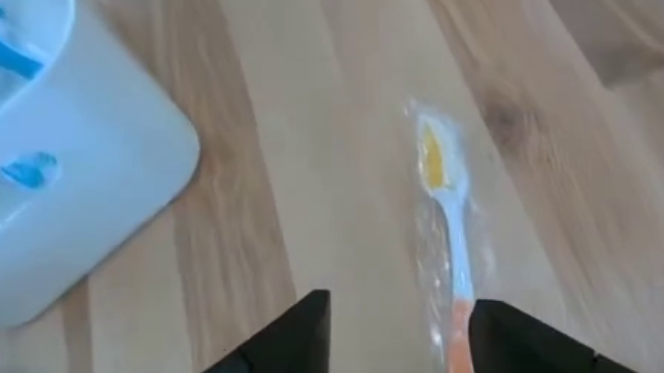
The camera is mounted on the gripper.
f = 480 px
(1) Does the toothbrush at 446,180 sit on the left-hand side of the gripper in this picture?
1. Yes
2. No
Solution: 2
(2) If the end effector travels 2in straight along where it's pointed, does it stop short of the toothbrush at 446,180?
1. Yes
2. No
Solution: 1
